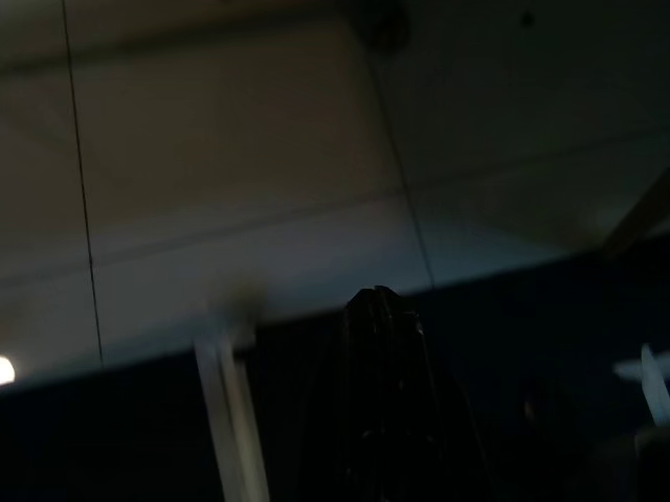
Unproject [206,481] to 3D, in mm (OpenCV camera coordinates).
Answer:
(-178, 314, 570)

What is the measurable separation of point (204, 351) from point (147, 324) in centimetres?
9.9

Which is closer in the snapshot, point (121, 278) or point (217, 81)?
point (121, 278)

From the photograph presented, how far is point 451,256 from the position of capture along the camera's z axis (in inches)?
25.66

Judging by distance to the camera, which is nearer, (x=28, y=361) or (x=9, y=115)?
(x=28, y=361)

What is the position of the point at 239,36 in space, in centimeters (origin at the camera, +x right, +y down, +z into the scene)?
(-18.6, -40.6, 79.1)

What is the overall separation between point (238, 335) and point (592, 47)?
2.669 ft

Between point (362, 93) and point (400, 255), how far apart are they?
310mm

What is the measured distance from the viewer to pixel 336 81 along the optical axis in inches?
29.99

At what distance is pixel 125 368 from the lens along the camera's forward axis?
1.997ft

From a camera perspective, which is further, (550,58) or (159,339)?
(550,58)

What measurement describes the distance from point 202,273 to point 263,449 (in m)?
0.270

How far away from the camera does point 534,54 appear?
2.542ft

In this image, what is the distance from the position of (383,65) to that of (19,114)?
66.6cm

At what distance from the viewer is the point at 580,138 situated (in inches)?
29.49

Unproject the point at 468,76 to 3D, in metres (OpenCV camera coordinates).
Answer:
(0.237, -0.316, 0.760)

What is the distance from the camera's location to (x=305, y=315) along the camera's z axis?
62.5 cm

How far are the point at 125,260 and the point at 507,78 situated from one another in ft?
2.395

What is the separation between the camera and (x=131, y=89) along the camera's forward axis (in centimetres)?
76.9

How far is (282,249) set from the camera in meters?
0.657

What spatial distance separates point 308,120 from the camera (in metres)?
0.743
